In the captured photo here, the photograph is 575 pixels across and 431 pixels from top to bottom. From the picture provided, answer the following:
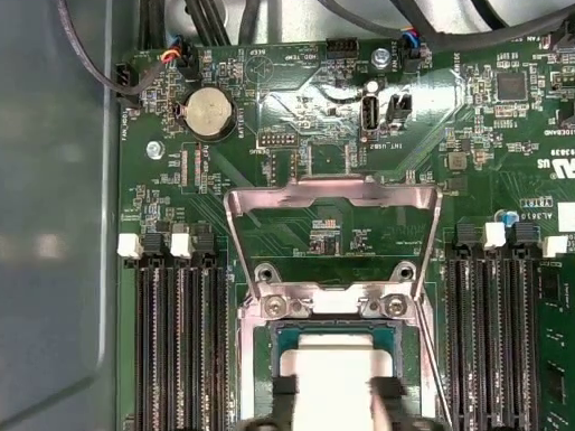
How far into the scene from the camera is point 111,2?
0.620 feet

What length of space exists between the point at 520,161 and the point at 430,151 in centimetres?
3.6

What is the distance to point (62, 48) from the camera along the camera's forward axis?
0.523ft

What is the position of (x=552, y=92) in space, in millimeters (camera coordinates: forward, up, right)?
(171, 49, 106)

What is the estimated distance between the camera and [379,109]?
0.18m

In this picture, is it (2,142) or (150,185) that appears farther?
(150,185)

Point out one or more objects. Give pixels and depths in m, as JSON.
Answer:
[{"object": "cpu cover", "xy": [337, 195], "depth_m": 0.176}]

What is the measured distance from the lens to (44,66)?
0.15 meters

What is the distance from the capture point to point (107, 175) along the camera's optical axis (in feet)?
0.61

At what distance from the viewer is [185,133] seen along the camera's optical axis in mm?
188

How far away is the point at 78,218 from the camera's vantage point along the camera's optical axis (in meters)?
0.17

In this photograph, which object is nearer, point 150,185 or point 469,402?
point 469,402

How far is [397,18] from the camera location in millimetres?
195

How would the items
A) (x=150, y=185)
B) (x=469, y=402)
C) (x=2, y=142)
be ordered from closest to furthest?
(x=2, y=142), (x=469, y=402), (x=150, y=185)

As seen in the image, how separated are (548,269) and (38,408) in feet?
0.58

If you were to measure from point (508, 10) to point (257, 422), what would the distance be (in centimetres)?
19.2

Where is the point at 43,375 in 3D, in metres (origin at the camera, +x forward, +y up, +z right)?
(0.144, -0.052, -0.079)
